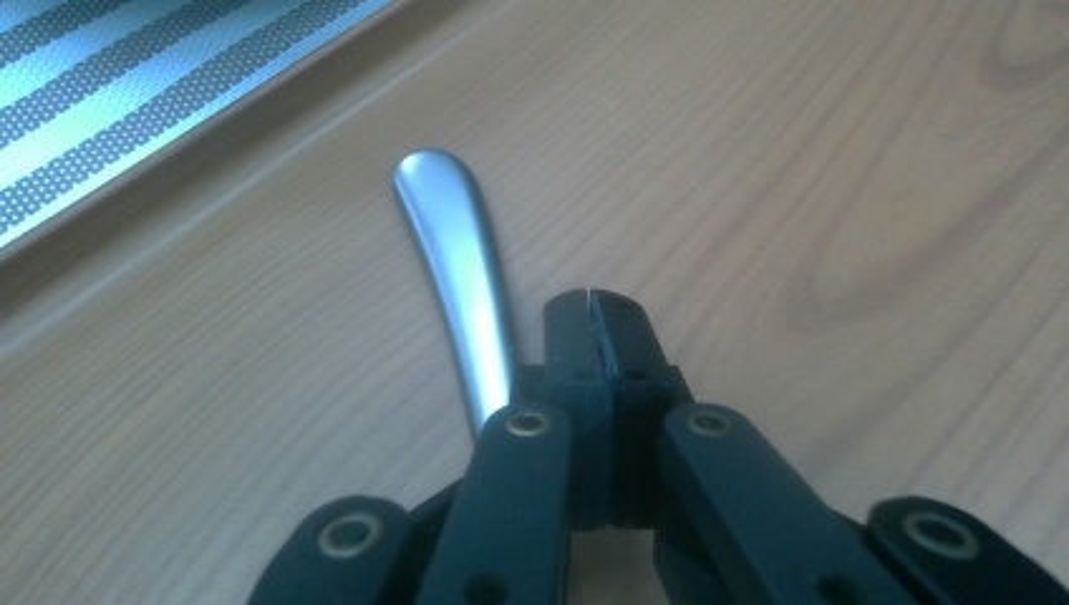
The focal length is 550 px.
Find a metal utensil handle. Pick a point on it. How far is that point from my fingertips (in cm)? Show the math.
Where the fingertips would meet: pixel (581, 339), depth ≈ 11.4 cm
Metal utensil handle: pixel (450, 248), depth ≈ 11.9 cm
Forward = object depth - fingertip depth = 11.9 - 11.4 = 0.5 cm
Right of the fingertips ≈ -2.8 cm
Down from the fingertips ≈ -1.9 cm
Distance = √(forward² + right² + down²) = √(0.5² + (-2.8)² + (-1.9)²) = 3.4 cm
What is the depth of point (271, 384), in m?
0.109
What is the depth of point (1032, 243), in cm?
13.3
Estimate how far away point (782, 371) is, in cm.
11.6
